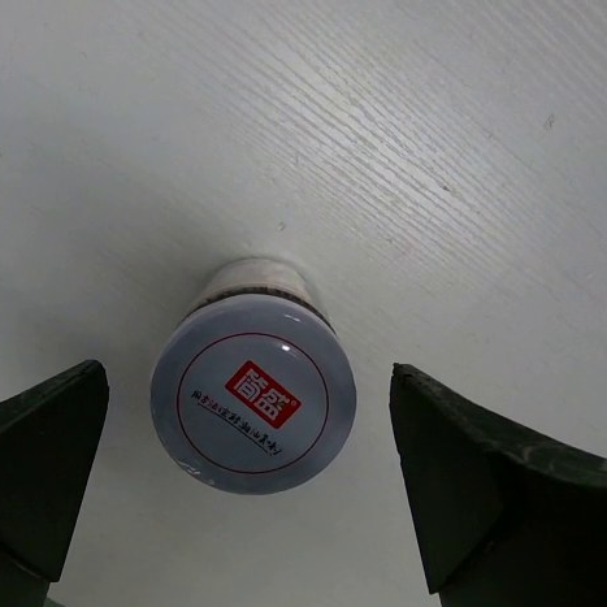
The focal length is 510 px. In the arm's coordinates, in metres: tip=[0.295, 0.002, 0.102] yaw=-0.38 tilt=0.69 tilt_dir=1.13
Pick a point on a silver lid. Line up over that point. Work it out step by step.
Silver lid: pixel (252, 408)
Spot straight below the gripper: (246, 374)
Offset right in the image ≈ 0.001 m
Offset up in the image ≈ -0.009 m
Image right, in the arm's axes = (cos(yaw), sin(yaw)) = (cos(-0.38), sin(-0.38)) = (0.929, -0.371)
Image up, in the arm's axes = (-sin(yaw), cos(yaw)) = (0.371, 0.929)
Move = offset right × image right + offset up × image up = 0.001 × (0.929, -0.371) + (-0.009) × (0.371, 0.929) = (-0.002, -0.009) m
Target = tip + move = (0.295, 0.002) + (-0.002, -0.009) = (0.293, -0.007) m
Length of the move = √((-0.002)² + (-0.009)²) = 0.009 m
Already lined up (within 0.02 m)? 0.009 < 0.02, so yes
